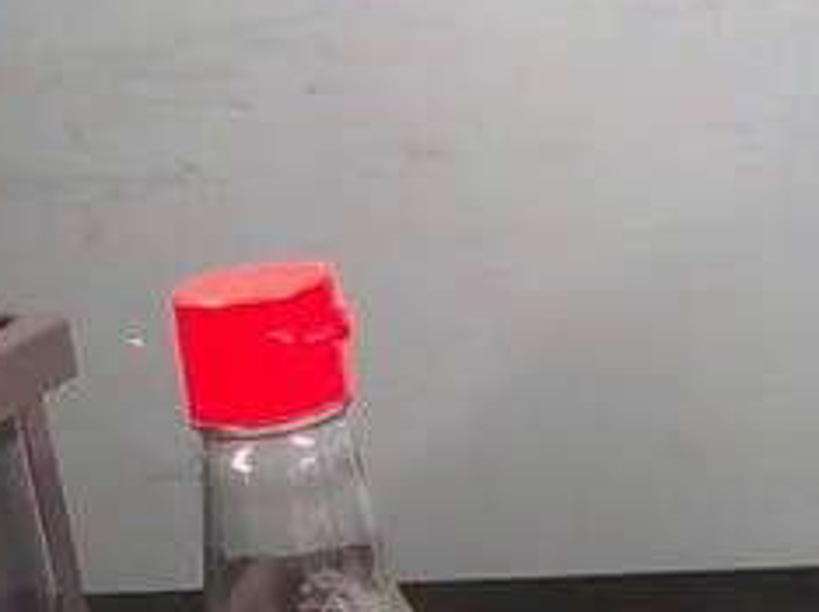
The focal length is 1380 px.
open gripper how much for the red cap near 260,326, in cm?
3.0 cm

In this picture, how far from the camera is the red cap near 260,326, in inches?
9.1 in

